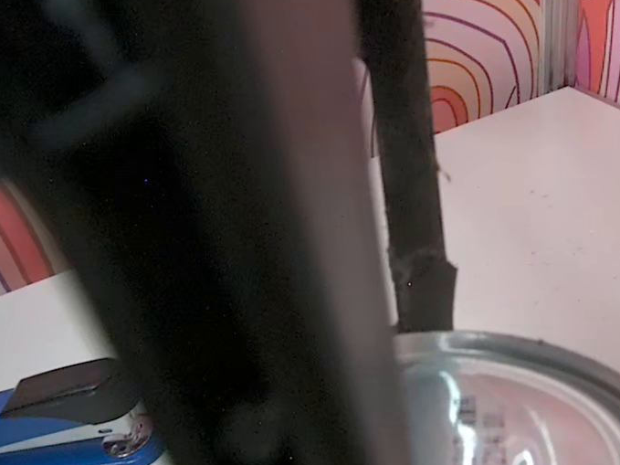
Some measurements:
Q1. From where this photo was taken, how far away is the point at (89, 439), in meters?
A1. Depth: 0.405 meters.

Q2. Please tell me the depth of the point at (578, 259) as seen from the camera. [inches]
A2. The depth is 18.0 inches.

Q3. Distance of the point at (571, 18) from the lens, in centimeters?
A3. Roughly 72.1 centimeters.

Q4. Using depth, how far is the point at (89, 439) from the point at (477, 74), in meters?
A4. The distance is about 0.557 meters.

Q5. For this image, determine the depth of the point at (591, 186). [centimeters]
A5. 53.8 centimeters, roughly.

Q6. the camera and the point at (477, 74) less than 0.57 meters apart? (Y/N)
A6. N

